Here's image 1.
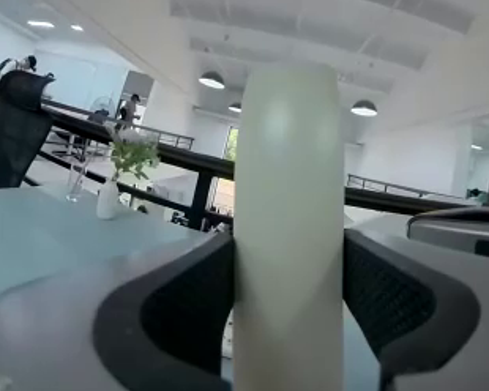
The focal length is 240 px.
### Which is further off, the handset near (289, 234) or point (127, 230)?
Point (127, 230)

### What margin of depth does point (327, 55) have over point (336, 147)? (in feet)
13.3 feet

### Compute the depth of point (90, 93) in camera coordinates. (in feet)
15.6 feet

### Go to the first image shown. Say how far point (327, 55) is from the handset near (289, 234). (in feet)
17.3 feet

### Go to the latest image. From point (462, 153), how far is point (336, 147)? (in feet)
14.7 feet

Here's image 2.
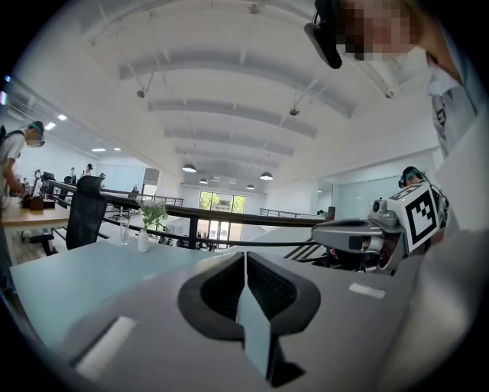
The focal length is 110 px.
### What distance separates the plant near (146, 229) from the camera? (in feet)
1.7 feet

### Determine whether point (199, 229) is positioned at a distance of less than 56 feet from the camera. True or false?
True

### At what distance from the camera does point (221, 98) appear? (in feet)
8.4 feet

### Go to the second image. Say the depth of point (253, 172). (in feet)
20.1 feet

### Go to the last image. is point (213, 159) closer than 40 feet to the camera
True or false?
True

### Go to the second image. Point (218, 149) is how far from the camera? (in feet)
16.3 feet

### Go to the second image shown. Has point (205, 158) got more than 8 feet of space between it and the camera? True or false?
True

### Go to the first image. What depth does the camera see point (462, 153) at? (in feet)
9.6 feet

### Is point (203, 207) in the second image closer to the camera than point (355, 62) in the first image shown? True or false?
False

